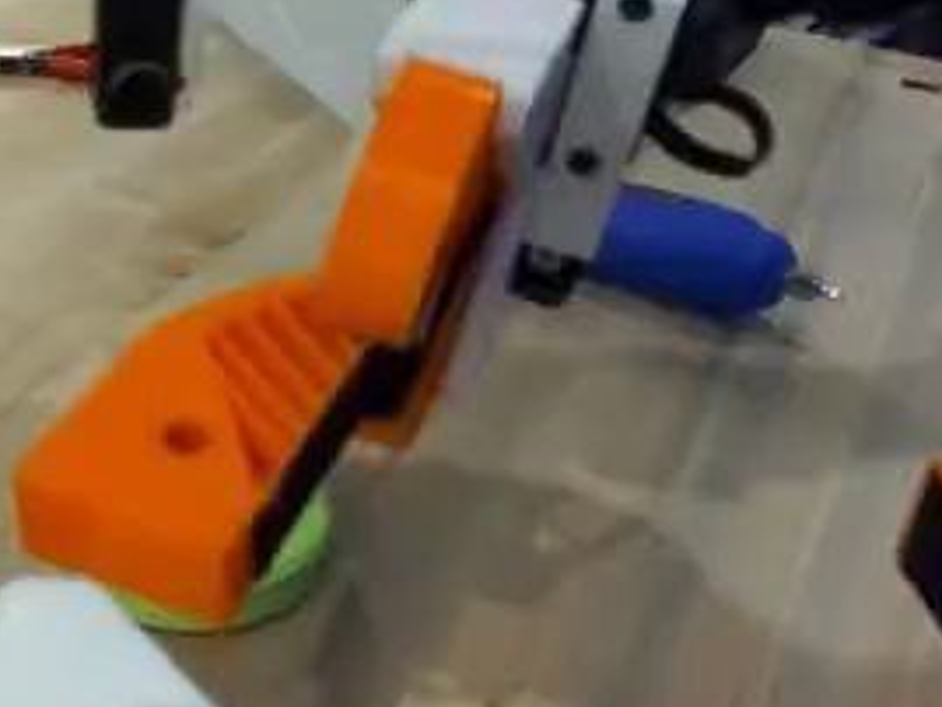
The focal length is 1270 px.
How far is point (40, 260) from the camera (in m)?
0.572
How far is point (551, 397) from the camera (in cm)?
51.2
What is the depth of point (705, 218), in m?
0.555
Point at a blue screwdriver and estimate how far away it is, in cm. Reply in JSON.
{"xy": [688, 246], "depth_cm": 55.2}
